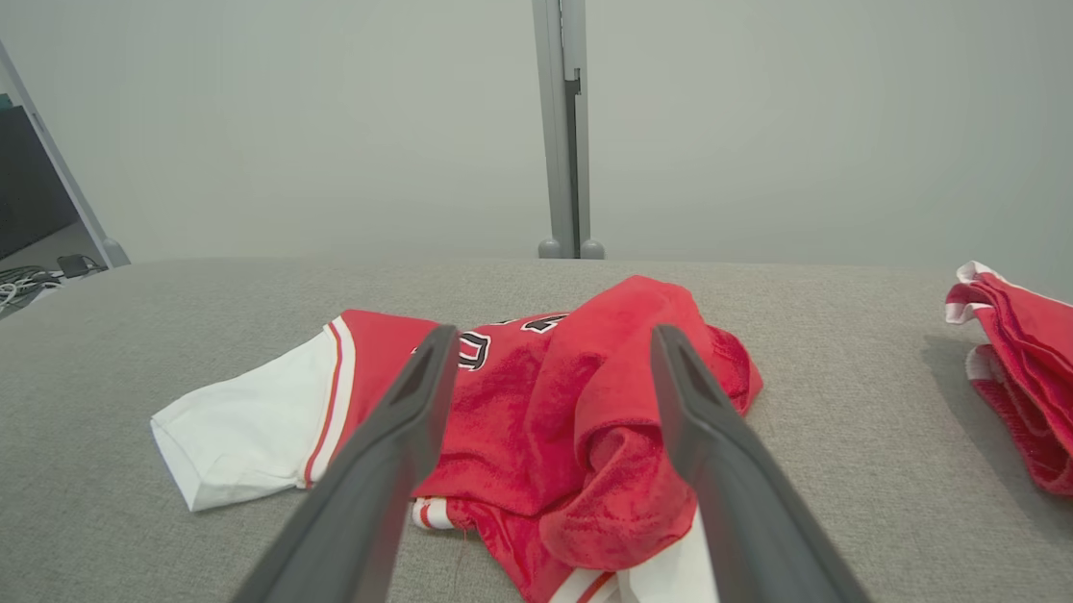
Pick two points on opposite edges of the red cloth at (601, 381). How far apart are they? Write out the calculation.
Real span ≈ 15.5 cm
Edges: (506, 569), (653, 280)
Span in pixels = √((653 − 506)² + (569 − 280)²) = 324 px
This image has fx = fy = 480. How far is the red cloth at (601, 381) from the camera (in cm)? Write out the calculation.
Depth = focal length × real span / span in pixels = 480 × 15.5 / 324 = 23.0 cm
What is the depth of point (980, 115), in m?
0.584
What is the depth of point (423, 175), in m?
0.797
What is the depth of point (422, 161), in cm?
78.3
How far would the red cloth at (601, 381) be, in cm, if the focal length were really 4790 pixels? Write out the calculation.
Depth = focal length × real span / span in pixels = 4790 × 15.5 / 324 = 229.2 cm
